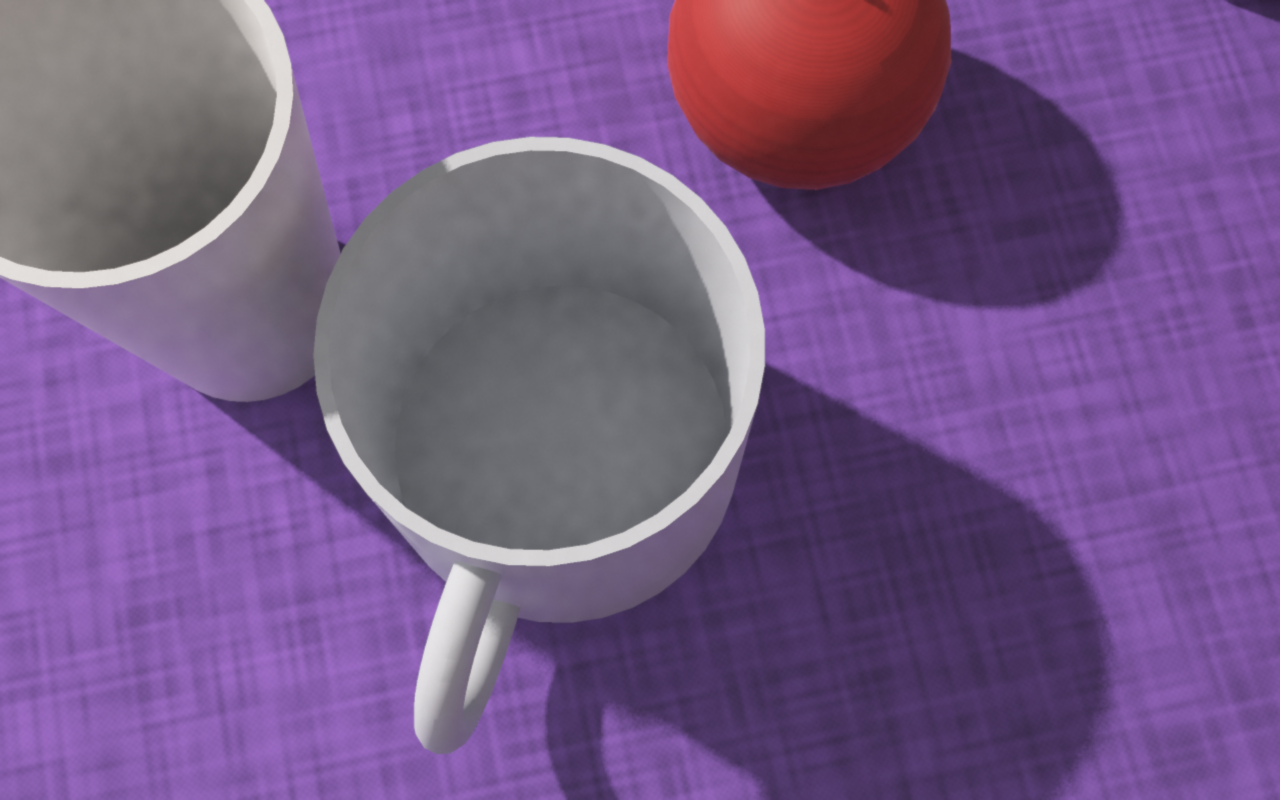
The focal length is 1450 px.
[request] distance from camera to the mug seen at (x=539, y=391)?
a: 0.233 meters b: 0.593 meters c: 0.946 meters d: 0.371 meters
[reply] d
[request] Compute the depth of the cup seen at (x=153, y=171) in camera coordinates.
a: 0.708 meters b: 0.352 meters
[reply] b
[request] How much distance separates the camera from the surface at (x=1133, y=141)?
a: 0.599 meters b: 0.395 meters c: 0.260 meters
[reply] b
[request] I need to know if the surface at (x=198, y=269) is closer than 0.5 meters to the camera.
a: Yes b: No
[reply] a
